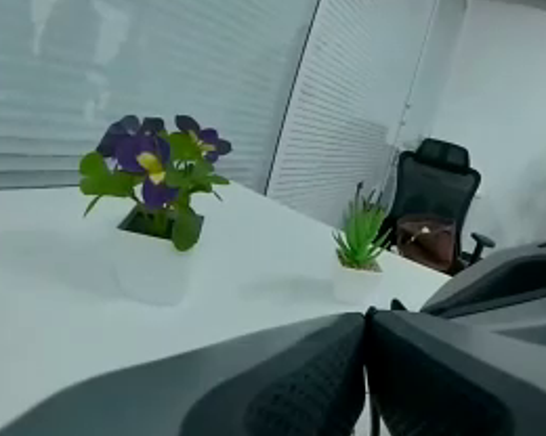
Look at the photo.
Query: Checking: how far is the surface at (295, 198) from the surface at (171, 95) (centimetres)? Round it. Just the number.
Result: 54
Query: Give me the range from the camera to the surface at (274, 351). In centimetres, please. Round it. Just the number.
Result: 8
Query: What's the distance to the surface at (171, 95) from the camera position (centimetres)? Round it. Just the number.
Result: 54
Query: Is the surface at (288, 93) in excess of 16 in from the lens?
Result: Yes.
